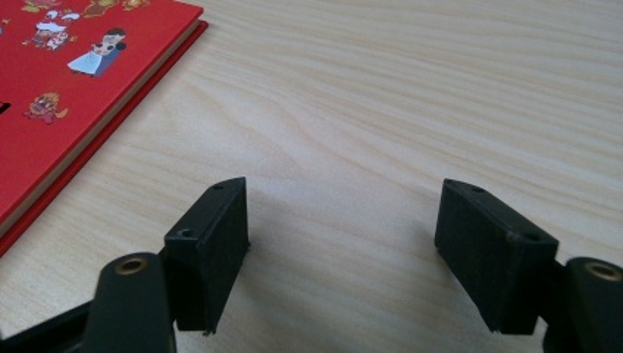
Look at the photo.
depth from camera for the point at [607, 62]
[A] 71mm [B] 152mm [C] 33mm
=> B
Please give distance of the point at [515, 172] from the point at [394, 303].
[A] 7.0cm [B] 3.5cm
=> A
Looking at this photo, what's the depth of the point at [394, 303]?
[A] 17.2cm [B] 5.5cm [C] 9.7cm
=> C
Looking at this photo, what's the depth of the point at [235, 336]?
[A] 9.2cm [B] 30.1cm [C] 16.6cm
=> A
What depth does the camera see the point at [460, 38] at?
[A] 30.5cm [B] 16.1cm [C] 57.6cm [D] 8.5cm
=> B
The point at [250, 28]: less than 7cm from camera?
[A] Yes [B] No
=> B
